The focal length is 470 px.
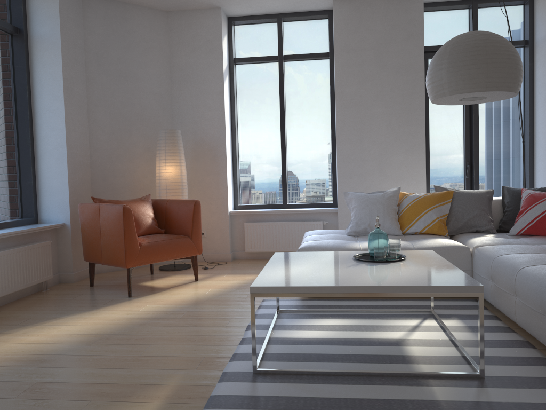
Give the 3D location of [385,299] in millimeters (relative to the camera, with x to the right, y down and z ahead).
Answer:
(867, 731, 3654)

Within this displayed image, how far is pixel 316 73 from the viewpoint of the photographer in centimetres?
591

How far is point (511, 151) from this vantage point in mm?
5690

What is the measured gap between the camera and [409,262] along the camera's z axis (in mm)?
2801

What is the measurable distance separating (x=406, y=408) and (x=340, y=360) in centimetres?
56

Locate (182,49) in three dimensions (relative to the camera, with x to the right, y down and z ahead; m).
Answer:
(-1.08, -1.85, 5.63)

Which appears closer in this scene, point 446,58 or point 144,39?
point 446,58

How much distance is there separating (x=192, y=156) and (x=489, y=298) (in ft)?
12.1

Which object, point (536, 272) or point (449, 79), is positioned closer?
point (536, 272)

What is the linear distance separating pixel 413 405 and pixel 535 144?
460cm

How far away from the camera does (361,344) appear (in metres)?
2.69

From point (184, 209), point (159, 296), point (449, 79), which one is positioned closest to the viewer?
point (449, 79)

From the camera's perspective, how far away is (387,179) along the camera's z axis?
5.43 meters

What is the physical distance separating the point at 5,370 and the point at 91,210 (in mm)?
1977

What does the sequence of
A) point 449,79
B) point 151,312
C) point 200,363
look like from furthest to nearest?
point 151,312 → point 449,79 → point 200,363

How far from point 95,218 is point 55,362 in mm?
1870

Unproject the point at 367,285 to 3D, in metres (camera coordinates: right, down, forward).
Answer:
(0.45, 0.38, 2.25)

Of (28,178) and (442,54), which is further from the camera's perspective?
(28,178)

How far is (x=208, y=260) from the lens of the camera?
571cm

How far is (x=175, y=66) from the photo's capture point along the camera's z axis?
18.5ft

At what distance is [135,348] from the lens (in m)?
2.77

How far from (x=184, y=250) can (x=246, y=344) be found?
1.86 m

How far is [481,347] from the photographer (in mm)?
2188
